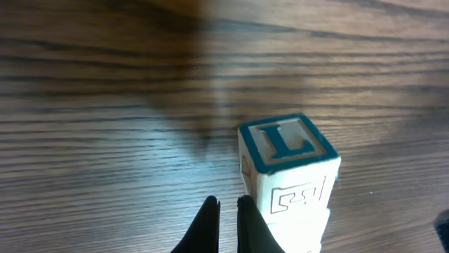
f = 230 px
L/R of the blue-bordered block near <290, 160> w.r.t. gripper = right
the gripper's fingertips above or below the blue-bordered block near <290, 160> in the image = below
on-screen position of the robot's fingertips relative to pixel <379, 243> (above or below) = above
